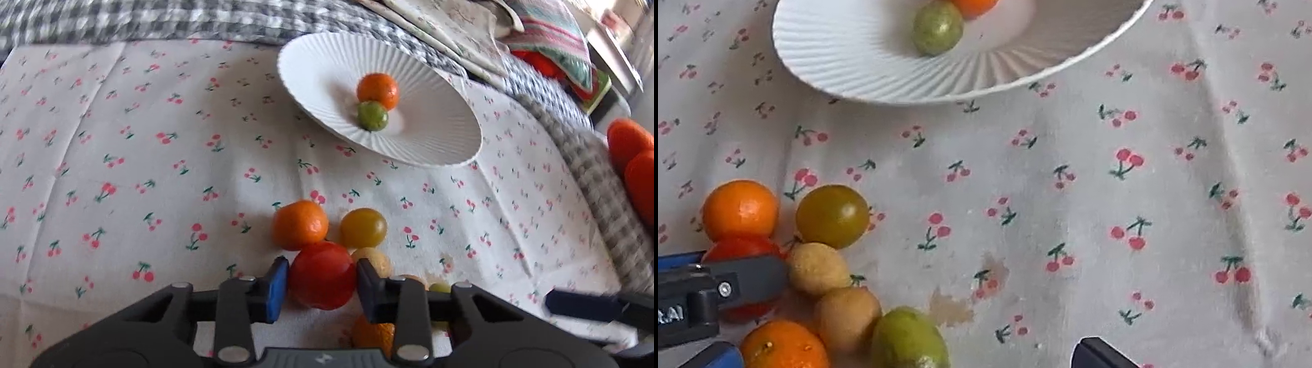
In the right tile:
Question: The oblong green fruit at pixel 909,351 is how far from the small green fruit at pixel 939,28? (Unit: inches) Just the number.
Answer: 7.0

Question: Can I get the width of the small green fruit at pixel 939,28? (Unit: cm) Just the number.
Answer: 2.9

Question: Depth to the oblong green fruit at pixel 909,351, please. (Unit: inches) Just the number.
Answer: 8.4

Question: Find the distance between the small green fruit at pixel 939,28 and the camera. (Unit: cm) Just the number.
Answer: 31.8

